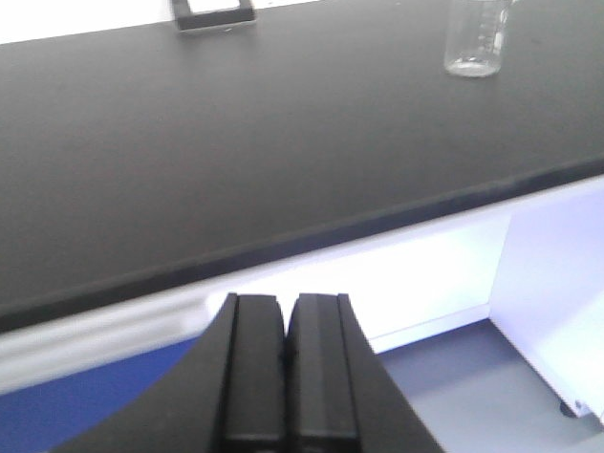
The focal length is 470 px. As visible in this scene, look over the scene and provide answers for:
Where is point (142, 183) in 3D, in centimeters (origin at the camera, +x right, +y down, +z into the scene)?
(-14.5, -4.0, 42.6)

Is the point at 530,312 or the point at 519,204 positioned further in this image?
the point at 530,312

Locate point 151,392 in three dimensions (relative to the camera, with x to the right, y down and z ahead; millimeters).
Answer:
(-25, 28, 80)

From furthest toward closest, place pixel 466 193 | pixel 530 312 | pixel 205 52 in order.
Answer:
1. pixel 530 312
2. pixel 205 52
3. pixel 466 193

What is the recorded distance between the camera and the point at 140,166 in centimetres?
45.1

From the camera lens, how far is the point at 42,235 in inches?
14.68

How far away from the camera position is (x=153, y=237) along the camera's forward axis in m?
0.363

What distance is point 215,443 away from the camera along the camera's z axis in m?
0.071

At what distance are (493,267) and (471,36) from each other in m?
0.827

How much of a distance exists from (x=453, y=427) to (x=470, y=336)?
293mm

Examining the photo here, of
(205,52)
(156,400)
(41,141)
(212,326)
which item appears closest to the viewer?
(156,400)

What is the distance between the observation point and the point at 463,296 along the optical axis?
1.264m

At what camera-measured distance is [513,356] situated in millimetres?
1258

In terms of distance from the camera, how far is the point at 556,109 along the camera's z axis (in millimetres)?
481

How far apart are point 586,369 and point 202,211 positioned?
98.9 cm

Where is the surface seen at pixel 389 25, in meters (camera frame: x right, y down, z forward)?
(0.146, -0.337, 0.783)

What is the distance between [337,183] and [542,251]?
814 millimetres

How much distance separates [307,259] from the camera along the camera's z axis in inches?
13.56

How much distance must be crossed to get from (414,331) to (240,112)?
924mm

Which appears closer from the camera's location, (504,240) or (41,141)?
(41,141)

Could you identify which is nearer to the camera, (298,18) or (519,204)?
(519,204)

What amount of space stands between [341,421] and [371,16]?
872mm

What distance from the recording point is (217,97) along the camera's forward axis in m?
0.578
